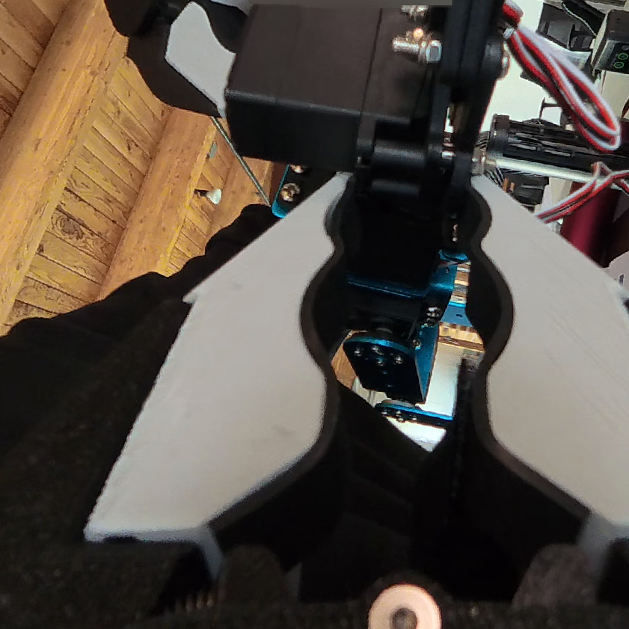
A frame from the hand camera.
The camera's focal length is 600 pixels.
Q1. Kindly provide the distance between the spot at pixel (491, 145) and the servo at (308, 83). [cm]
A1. ~52.8 cm

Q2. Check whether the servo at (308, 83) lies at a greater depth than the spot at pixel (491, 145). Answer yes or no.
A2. No

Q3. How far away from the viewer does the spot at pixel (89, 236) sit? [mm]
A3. ~3848 mm

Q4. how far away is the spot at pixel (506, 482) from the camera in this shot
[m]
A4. ~0.069 m

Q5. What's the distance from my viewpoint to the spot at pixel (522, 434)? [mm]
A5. ~72 mm

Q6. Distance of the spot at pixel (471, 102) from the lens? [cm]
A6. ~10.0 cm

